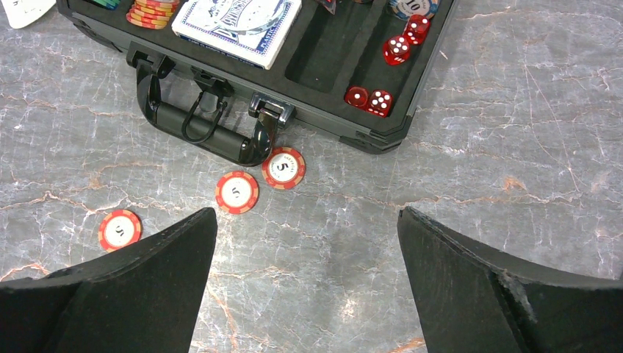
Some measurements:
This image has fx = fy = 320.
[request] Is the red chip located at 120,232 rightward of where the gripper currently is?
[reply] no
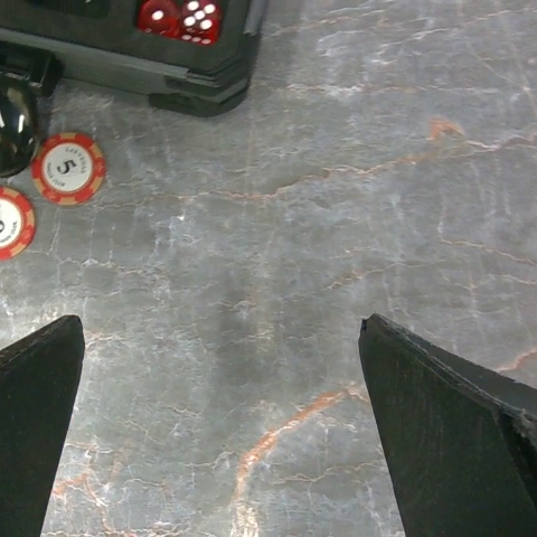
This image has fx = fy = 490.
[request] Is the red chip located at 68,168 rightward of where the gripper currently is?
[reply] no
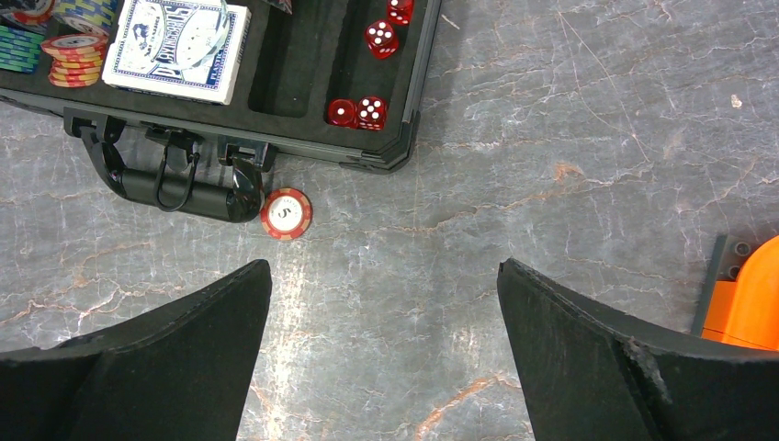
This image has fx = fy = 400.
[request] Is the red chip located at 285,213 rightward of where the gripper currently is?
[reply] no
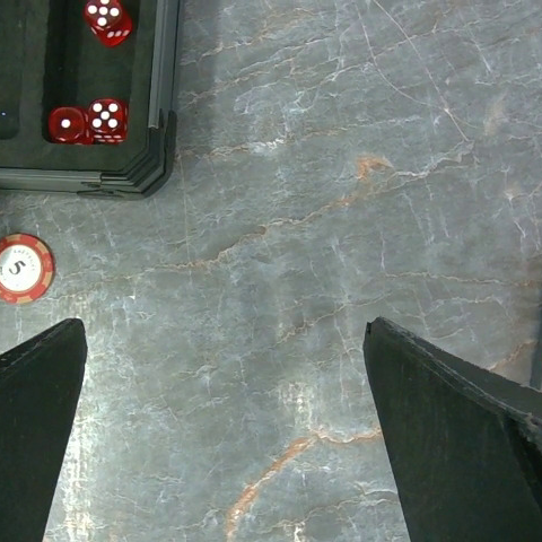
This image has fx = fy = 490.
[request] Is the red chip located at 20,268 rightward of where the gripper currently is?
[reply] no
